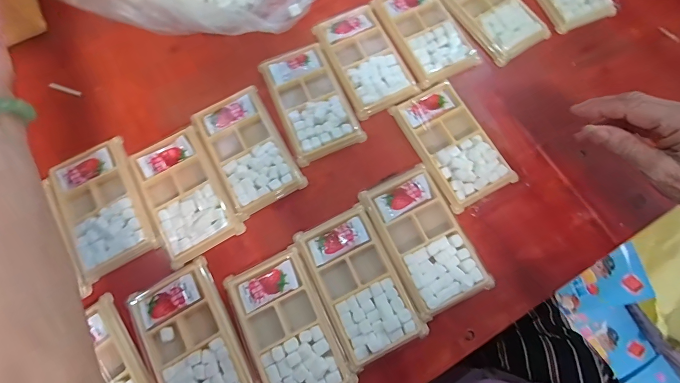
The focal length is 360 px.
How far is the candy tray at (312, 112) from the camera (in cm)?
40.8
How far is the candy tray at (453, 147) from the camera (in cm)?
38.7
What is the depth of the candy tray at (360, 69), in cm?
42.6
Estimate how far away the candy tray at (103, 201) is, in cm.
37.6
